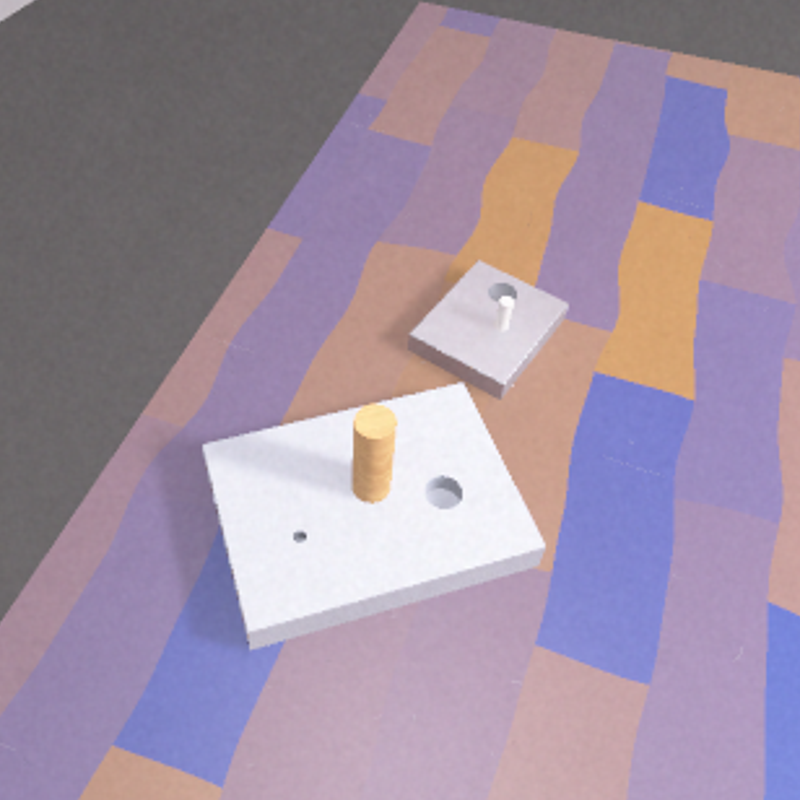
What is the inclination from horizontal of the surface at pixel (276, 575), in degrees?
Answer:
roughly 0 deg
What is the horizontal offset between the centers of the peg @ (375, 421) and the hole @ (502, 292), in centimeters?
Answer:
roughly 13.6 cm
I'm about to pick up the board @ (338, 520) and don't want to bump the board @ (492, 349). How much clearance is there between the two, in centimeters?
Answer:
roughly 1.4 cm
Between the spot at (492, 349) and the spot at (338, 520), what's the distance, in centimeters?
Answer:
roughly 12.0 cm
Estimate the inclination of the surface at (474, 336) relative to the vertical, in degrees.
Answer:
roughly 90 deg
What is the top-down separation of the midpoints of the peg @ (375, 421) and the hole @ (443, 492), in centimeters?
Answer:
roughly 3.0 cm
